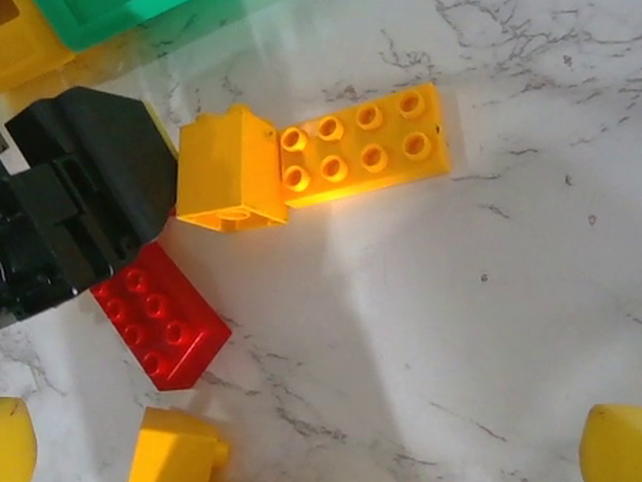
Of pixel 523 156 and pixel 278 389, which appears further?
pixel 278 389

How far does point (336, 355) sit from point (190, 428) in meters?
0.064

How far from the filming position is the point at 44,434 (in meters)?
0.272

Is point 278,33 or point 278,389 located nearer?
point 278,389

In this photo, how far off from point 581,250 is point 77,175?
16.4 cm

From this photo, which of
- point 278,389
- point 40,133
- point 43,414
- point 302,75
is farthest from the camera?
point 43,414

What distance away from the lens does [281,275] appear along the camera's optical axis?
0.223 m

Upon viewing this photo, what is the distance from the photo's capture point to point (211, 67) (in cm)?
26.1

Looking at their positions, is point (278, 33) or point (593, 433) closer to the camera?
point (593, 433)

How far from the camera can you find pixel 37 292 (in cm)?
17.8

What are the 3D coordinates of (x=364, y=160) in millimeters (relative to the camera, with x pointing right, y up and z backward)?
(16, 29, -199)

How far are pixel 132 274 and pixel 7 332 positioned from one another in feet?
0.394

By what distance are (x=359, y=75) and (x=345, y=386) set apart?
0.393ft

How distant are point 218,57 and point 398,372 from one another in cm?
16.6

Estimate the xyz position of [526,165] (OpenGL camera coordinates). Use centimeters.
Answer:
(6.8, 2.5, -18.5)

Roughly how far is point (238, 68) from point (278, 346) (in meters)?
0.127

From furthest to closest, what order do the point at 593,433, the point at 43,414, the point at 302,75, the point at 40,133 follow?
1. the point at 43,414
2. the point at 302,75
3. the point at 40,133
4. the point at 593,433

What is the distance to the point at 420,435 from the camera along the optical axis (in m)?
0.187

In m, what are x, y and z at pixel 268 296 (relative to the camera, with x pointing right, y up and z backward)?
(-0.021, -0.022, -0.224)

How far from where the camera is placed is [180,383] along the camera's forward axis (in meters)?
0.225

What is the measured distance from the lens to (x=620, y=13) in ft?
0.587

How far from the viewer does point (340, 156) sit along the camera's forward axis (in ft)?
0.680

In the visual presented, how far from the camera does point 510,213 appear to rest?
185 millimetres
